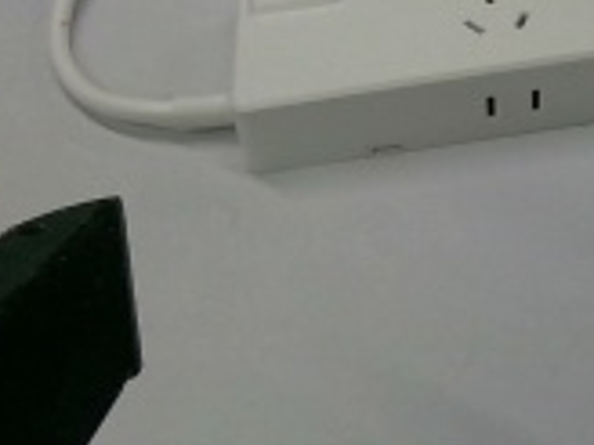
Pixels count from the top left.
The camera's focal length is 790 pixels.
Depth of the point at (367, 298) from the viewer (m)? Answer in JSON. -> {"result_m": 0.192}
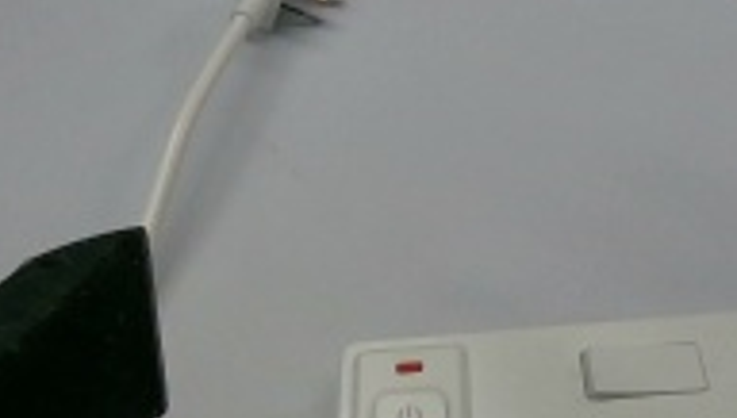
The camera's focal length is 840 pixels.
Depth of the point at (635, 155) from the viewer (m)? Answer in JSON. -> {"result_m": 0.280}
